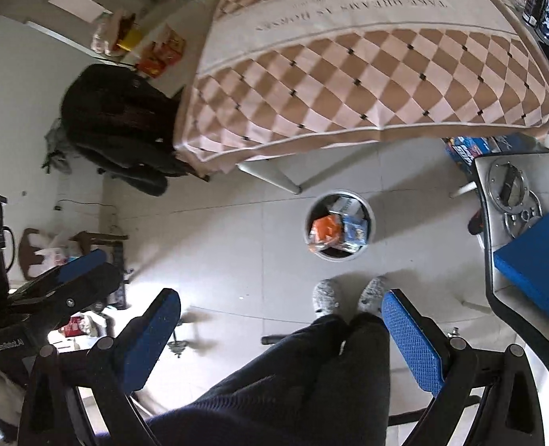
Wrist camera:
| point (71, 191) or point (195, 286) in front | Point (195, 286). |
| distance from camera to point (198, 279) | 1.37 m. |
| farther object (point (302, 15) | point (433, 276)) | Point (433, 276). |
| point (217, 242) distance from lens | 1.34 m. |
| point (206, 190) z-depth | 1.42 m. |
